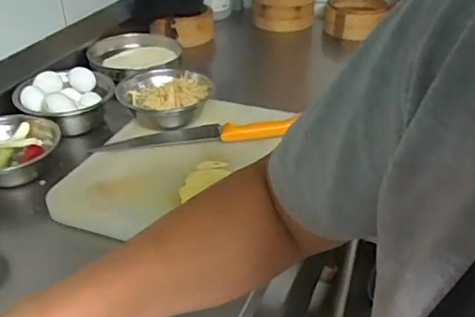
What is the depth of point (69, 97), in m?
0.897
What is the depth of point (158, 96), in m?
0.884
